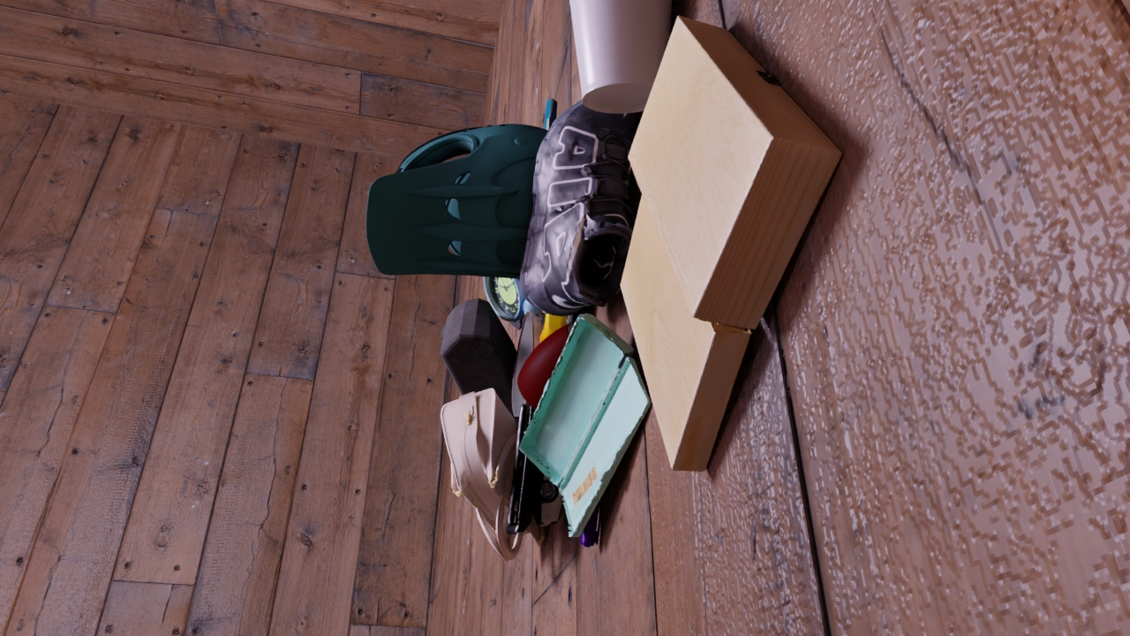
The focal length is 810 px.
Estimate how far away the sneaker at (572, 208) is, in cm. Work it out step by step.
Opposite edges: (580, 101), (552, 314)
Real size across the line of sight ≈ 22.0 cm
Apparent size = √((580 − 552)² + (314 − 101)²) = 215 px
Distance from the camera = focal length × real size ÷ apparent size = 810 × 22.0 ÷ 215 = 82.9 cm
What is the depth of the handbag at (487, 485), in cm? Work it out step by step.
Opposite edges: (479, 390), (506, 560)
Real size across the line of sight ≈ 22.3 cm
Apparent size = √((506 − 479)² + (560 − 390)²) = 172 px
Distance from the camera = focal length × real size ÷ apparent size = 810 × 22.3 ÷ 172 = 105.0 cm
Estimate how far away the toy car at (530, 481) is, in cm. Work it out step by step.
Opposite edges: (528, 405), (515, 535)
Real size across the line of sight ≈ 15.6 cm
Apparent size = √((528 − 515)² + (535 − 405)²) = 131 px
Distance from the camera = focal length × real size ÷ apparent size = 810 × 15.6 ÷ 131 = 96.5 cm
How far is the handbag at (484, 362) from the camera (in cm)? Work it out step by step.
Opposite edges: (458, 304), (517, 412)
Real size across the line of sight ≈ 19.5 cm
Apparent size = √((517 − 458)² + (412 − 304)²) = 123 px
Distance from the camera = focal length × real size ÷ apparent size = 810 × 19.5 ÷ 123 = 128.4 cm
